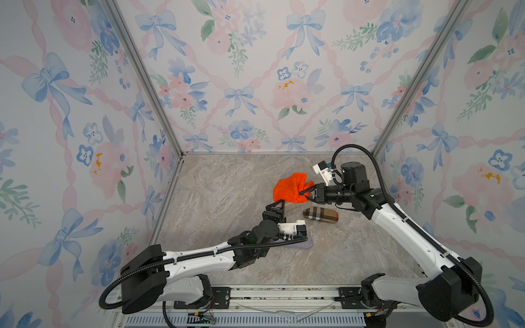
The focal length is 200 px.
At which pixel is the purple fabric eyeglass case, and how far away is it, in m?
(308, 244), 0.854 m
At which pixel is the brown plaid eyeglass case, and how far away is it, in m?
(323, 214), 0.940 m
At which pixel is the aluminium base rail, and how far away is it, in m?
(288, 306), 0.745 m
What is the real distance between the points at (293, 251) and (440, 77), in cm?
92.0
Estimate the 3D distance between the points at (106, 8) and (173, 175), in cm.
75.4
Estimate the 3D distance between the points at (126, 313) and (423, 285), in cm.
65.8
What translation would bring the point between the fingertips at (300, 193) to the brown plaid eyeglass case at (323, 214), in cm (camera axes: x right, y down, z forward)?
13.7, 11.6, 19.8
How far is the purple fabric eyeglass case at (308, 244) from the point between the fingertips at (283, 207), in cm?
22.5
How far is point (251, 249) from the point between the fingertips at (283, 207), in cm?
22.2
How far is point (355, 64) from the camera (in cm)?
87.9
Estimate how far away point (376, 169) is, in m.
0.558
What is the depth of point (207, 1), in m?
0.720
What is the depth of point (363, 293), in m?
0.679
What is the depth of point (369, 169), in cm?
116.6
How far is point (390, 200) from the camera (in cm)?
54.2
